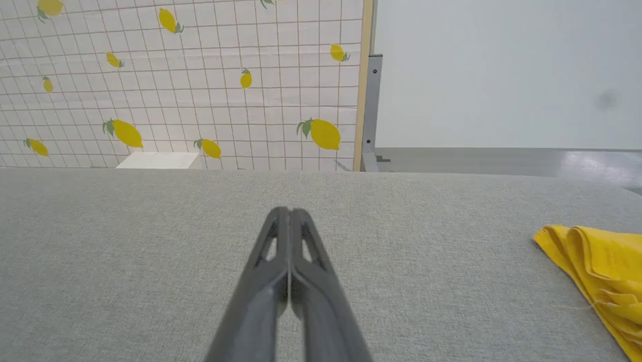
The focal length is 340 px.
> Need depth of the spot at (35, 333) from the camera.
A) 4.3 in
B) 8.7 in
B)
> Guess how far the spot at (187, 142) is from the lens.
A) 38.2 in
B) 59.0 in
A)
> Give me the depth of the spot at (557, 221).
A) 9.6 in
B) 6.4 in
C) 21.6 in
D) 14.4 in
D)
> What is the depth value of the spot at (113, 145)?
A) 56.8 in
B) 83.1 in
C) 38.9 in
C)
